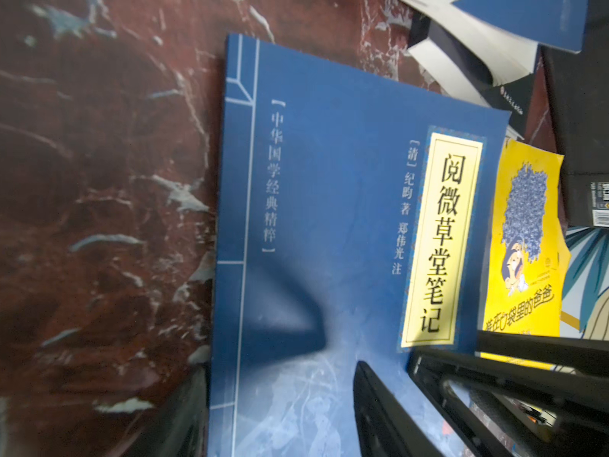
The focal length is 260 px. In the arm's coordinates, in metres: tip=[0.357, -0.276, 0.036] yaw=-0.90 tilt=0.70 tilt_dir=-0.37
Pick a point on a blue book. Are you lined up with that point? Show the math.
Blue book: at (358, 162)
Where the gripper would land if lowered vertically: (276, 368)
Gap right in the picture ≈ 0.034 m
Gap up in the picture ≈ 0.073 m
Picture right, in the arm's axes = (cos(yaw), sin(yaw)) = (cos(-0.90), sin(-0.90)) = (0.622, -0.783)
Picture up, in the arm's axes = (-sin(yaw), cos(yaw)) = (0.783, 0.622)
Move = gap right · picture right + gap up · picture up = 0.034 · (0.622, -0.783) + 0.073 · (0.783, 0.622) = (0.078, 0.019) m
Target = tip + move = (0.357, -0.276) + (0.078, 0.019) = (0.435, -0.257) m
Length of the move = √(0.078² + 0.019²) = 0.080 m
Lined up (within 0.02 m)? 0.080 ≥ 0.02, so no
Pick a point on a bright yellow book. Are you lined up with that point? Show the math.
Bright yellow book: at (528, 253)
Where the gripper would land if lowered vertically: (276, 368)
Gap right in the picture ≈ 0.295 m
Gap up in the picture ≈ 0.003 m
Picture right, in the arm's axes = (cos(yaw), sin(yaw)) = (cos(-0.90), sin(-0.90)) = (0.622, -0.783)
Picture up, in the arm's axes = (-sin(yaw), cos(yaw)) = (0.783, 0.622)
Move = gap right · picture right + gap up · picture up = 0.295 · (0.622, -0.783) + 0.003 · (0.783, 0.622) = (0.186, -0.229) m
Target = tip + move = (0.357, -0.276) + (0.186, -0.229) = (0.543, -0.505) m
Length of the move = √(0.186² + (-0.229)²) = 0.295 m
Lined up (within 0.02 m)? 0.295 ≥ 0.02, so no
